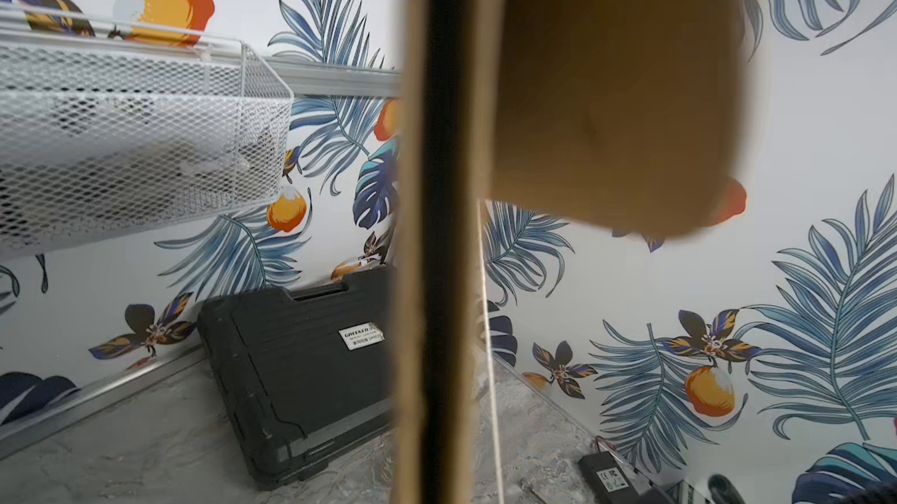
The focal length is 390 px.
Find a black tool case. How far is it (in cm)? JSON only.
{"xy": [303, 385], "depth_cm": 51.9}
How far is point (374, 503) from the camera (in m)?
0.510
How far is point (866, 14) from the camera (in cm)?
44.3
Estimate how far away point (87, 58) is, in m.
0.299
